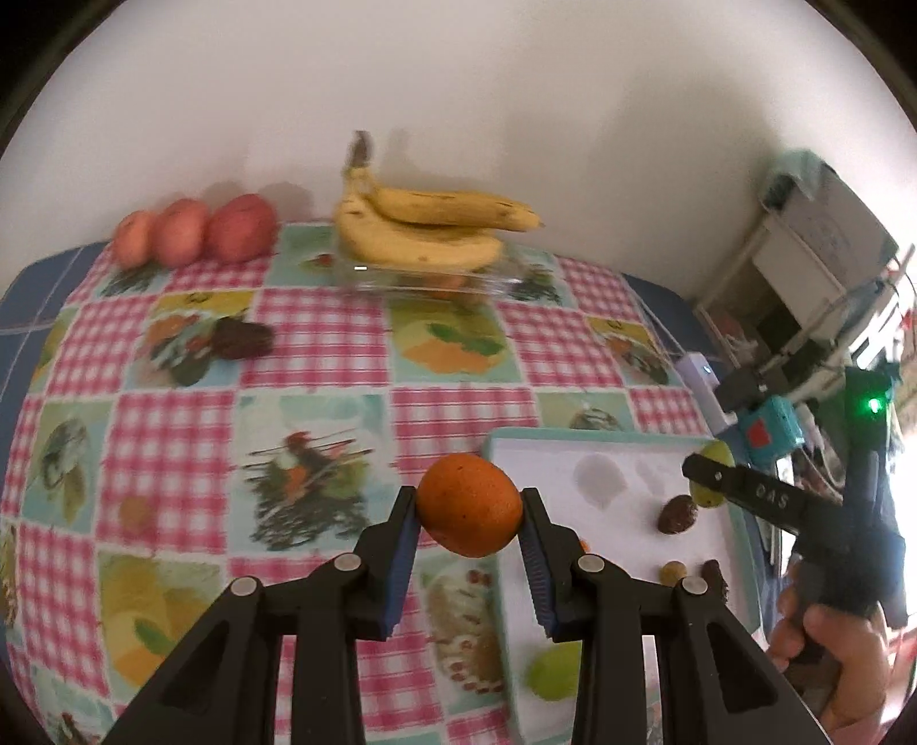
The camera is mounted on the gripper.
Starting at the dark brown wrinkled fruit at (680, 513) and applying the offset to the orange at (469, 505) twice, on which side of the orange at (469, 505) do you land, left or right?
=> left
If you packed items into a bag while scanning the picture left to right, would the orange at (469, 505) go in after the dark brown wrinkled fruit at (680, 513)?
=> no
